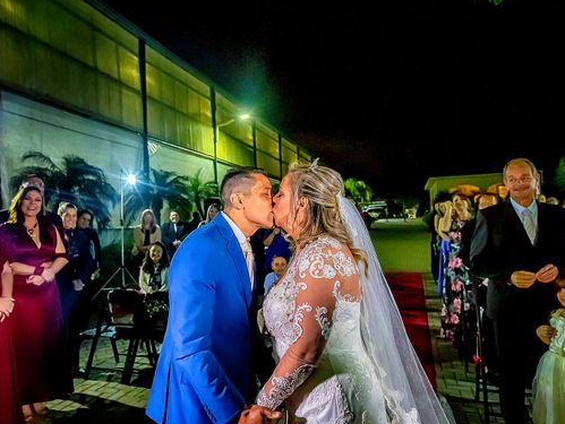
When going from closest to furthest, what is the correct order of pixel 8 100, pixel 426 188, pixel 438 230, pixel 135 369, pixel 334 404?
pixel 334 404, pixel 135 369, pixel 438 230, pixel 8 100, pixel 426 188

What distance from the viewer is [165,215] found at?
17.1m

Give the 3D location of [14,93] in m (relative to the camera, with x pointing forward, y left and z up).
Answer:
(10.56, 6.89, 3.05)

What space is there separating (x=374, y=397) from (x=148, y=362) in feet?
14.8

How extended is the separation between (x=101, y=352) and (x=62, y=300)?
159 cm

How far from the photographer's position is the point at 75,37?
1338 centimetres

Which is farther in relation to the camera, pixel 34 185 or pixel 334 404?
pixel 34 185

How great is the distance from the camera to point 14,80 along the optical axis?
35.2ft

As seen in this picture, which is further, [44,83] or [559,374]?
[44,83]

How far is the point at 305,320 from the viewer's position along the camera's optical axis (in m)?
2.07

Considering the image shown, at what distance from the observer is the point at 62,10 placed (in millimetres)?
12807

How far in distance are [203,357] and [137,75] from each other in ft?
56.6

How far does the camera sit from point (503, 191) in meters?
7.41

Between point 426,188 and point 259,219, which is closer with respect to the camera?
point 259,219

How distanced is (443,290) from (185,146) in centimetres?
1625

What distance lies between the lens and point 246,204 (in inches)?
97.9

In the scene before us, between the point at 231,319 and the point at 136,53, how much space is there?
56.8 feet

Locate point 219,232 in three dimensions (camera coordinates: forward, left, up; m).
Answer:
(2.33, 0.36, -0.12)

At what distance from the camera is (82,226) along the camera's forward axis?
21.3 ft

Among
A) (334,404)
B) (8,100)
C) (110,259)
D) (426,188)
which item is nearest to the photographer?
(334,404)

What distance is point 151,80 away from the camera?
59.3 ft

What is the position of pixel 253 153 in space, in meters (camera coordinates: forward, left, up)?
(31.17, 2.22, 4.38)

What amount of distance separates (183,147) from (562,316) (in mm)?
19177
